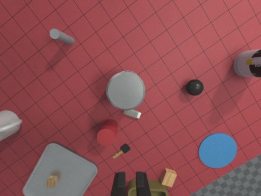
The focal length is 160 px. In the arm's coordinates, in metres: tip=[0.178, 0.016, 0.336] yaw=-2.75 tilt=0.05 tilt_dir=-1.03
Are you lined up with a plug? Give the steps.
Plug: pixel (132, 113)
Where the gripper would land: (131, 112)
Gap right in the image ≈ 0.005 m
Gap up in the image ≈ -0.002 m
Image right, in the arm's axes = (cos(yaw), sin(yaw)) = (cos(-2.75), sin(-2.75)) = (-0.924, -0.382)
Image up, in the arm's axes = (-sin(yaw), cos(yaw)) = (0.382, -0.924)
Move = gap right · image right + gap up · image up = 0.005 · (-0.924, -0.382) + (-0.002) · (0.382, -0.924) = (-0.005, 0.000) m
Target = tip + move = (0.178, 0.016) + (-0.005, 0.000) = (0.173, 0.016) m
Length of the move = √((-0.005)² + 0.000²) = 0.005 m
Lined up (within 0.02 m)? 0.005 < 0.02, so yes
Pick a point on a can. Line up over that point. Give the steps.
Can: pixel (125, 90)
Where the gripper would land: (131, 112)
Gap right in the image ≈ -0.010 m
Gap up in the image ≈ 0.071 m
Image right, in the arm's axes = (cos(yaw), sin(yaw)) = (cos(-2.75), sin(-2.75)) = (-0.924, -0.382)
Image up, in the arm's axes = (-sin(yaw), cos(yaw)) = (0.382, -0.924)
Move = gap right · image right + gap up · image up = -0.010 · (-0.924, -0.382) + 0.071 · (0.382, -0.924) = (0.036, -0.062) m
Target = tip + move = (0.178, 0.016) + (0.036, -0.062) = (0.214, -0.046) m
Length of the move = √(0.036² + (-0.062)²) = 0.072 m
Lined up already (within 0.02 m)? 0.072 ≥ 0.02, so no
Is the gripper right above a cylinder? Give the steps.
Cylinder: pixel (107, 133)
Where the gripper would land: (131, 112)
Gap right in the image ≈ -0.052 m
Gap up in the image ≈ -0.031 m
Image right, in the arm's axes = (cos(yaw), sin(yaw)) = (cos(-2.75), sin(-2.75)) = (-0.924, -0.382)
Image up, in the arm's axes = (-sin(yaw), cos(yaw)) = (0.382, -0.924)
Move = gap right · image right + gap up · image up = -0.052 · (-0.924, -0.382) + (-0.031) · (0.382, -0.924) = (0.036, 0.049) m
Target = tip + move = (0.178, 0.016) + (0.036, 0.049) = (0.214, 0.065) m
Length of the move = √(0.036² + 0.049²) = 0.061 m
Lined up (within 0.02 m)? 0.061 ≥ 0.02, so no
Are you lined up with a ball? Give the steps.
Ball: pixel (194, 87)
Where the gripper would land: (131, 112)
Gap right in the image ≈ 0.148 m
Gap up in the image ≈ 0.068 m
Image right, in the arm's axes = (cos(yaw), sin(yaw)) = (cos(-2.75), sin(-2.75)) = (-0.924, -0.382)
Image up, in the arm's axes = (-sin(yaw), cos(yaw)) = (0.382, -0.924)
Move = gap right · image right + gap up · image up = 0.148 · (-0.924, -0.382) + 0.068 · (0.382, -0.924) = (-0.111, -0.119) m
Target = tip + move = (0.178, 0.016) + (-0.111, -0.119) = (0.067, -0.103) m
Length of the move = √((-0.111)² + (-0.119)²) = 0.163 m
Lined up (within 0.02 m)? 0.163 ≥ 0.02, so no
